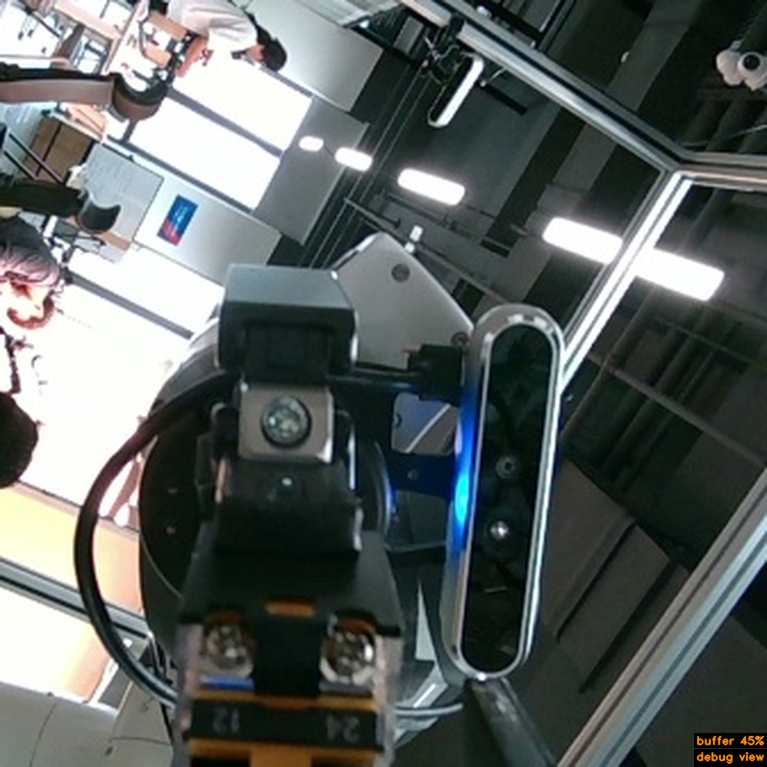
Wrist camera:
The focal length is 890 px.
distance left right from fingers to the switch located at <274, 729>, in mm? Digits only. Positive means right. +12
